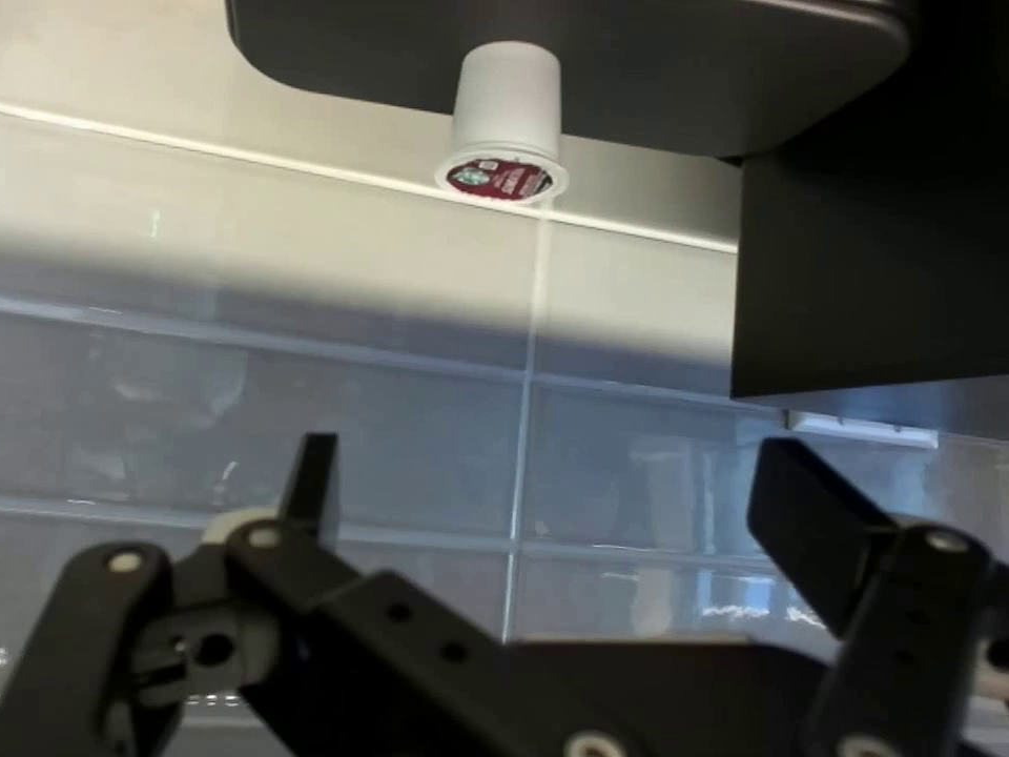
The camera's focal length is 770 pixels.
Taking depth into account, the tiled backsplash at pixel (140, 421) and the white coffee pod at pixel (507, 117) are 10.2 inches apart.
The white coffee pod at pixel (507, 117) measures 1.6 inches across.
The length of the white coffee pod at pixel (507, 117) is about 2.3 inches.
